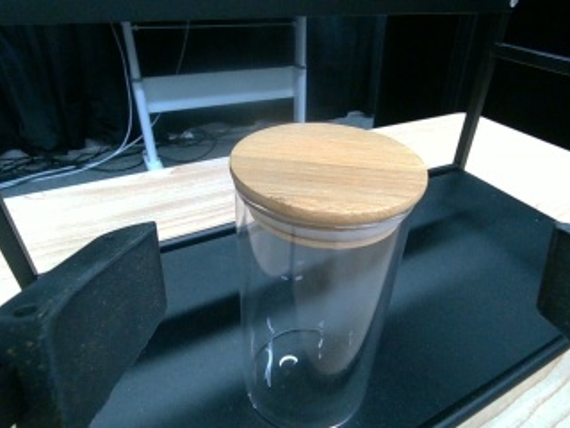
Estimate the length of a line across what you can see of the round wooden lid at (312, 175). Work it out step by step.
Real size ≈ 6.4 cm
Endpoints: (232, 175), (426, 175)
Size in the image = 426 - 232 = 194 px
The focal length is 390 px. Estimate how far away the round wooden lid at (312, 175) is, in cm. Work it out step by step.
Depth = focal length × real size / size in the image = 390 × 6.4 / 194 = 12.9 cm
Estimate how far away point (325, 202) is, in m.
0.11
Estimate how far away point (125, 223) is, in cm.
33.4
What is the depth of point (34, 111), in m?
1.71
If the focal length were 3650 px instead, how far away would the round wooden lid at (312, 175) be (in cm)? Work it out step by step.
Depth = focal length × real size / size in the image = 3650 × 6.4 / 194 = 120.4 cm
